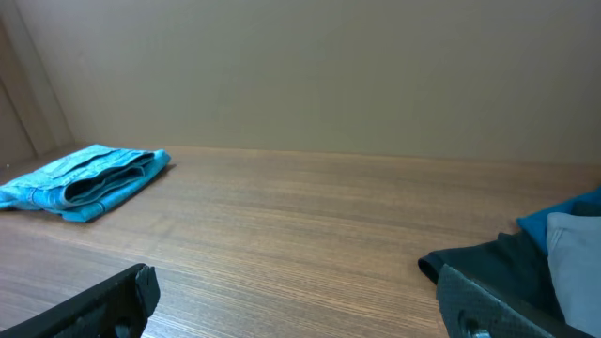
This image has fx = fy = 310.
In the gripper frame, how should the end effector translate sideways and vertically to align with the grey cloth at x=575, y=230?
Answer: Right: 0.301 m and down: 0.127 m.
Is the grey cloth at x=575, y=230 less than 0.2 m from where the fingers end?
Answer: No.
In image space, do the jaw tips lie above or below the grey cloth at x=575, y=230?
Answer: Below.
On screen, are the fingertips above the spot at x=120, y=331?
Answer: Yes.
